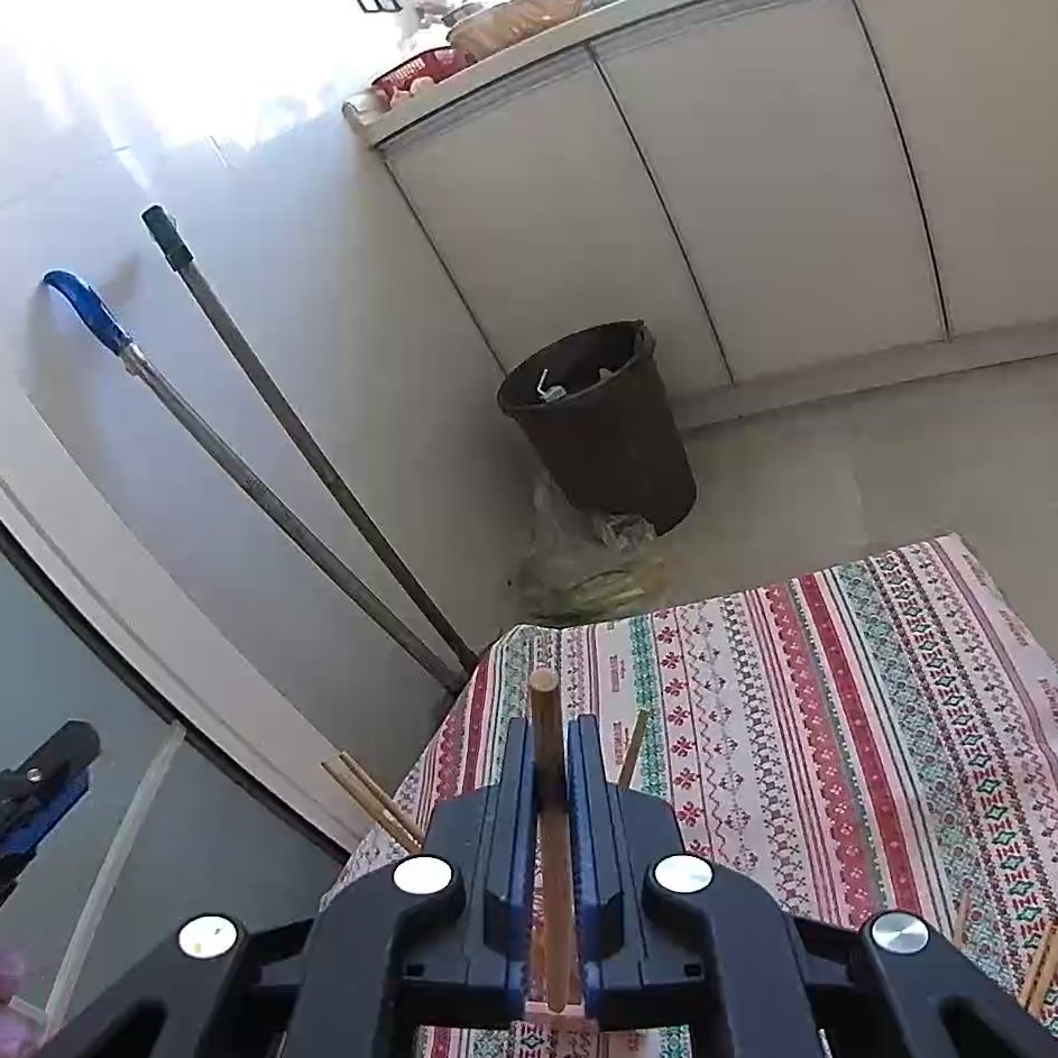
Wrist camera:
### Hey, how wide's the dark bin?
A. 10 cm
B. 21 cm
B

